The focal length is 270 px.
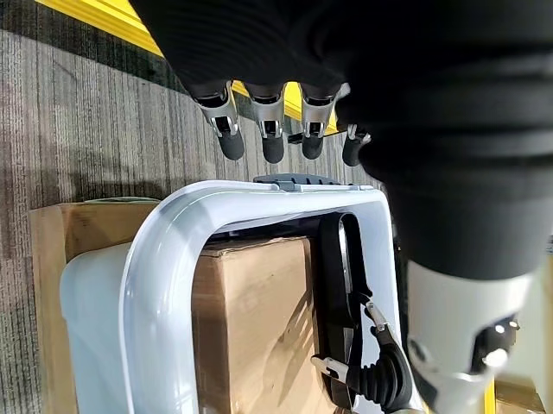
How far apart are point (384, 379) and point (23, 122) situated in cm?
60.8

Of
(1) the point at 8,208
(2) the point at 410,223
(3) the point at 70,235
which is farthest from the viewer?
(1) the point at 8,208

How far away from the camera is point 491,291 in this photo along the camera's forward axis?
6.0 cm

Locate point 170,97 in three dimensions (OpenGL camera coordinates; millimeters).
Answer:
(-249, 281, -605)

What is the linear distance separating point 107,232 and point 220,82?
0.30 metres

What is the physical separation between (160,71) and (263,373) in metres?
0.63

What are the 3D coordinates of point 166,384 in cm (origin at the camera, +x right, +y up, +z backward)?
(-4.6, -6.4, -10.7)

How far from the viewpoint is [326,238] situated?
0.35m

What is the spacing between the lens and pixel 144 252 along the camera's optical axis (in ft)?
0.35

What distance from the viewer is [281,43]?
6.6cm

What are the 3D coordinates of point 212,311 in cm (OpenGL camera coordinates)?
(-5.9, -7.5, -22.8)

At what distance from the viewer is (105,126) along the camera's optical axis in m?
0.50

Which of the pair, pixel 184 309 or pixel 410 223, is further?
pixel 184 309

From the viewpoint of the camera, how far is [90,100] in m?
0.48

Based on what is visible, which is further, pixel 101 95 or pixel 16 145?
pixel 101 95

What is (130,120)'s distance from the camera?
0.53 metres

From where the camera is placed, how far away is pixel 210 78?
0.284 ft

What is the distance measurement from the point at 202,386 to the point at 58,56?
0.56 m

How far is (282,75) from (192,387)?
0.412 feet

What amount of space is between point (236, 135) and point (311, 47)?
4.22 inches

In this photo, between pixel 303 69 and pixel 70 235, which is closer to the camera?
pixel 303 69

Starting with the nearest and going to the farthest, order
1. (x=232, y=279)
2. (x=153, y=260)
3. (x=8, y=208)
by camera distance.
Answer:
1. (x=153, y=260)
2. (x=232, y=279)
3. (x=8, y=208)

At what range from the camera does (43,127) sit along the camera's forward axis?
1.408 feet
